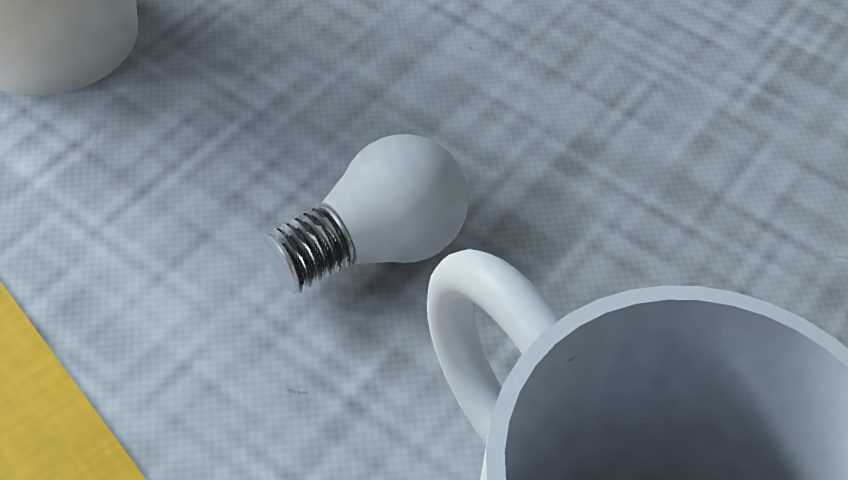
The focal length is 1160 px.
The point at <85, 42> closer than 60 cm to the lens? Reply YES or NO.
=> YES.
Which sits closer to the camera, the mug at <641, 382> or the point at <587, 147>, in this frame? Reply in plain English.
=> Looking at the mug at <641, 382> and the point at <587, 147>, the camera sits closer to the mug at <641, 382>.
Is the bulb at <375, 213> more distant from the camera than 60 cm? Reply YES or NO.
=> NO.
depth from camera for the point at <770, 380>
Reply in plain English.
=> Along the camera's viewing axis, the point at <770, 380> is 21.4 cm out.
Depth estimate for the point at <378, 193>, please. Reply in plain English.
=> The camera is separated from the point at <378, 193> by 27.9 cm.
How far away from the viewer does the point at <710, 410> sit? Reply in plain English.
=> The camera is separated from the point at <710, 410> by 23.1 cm.
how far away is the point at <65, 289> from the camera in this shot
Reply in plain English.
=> The camera is separated from the point at <65, 289> by 29.4 cm.
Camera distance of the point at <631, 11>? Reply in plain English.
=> The point at <631, 11> has a depth from the camera of 36.2 cm.
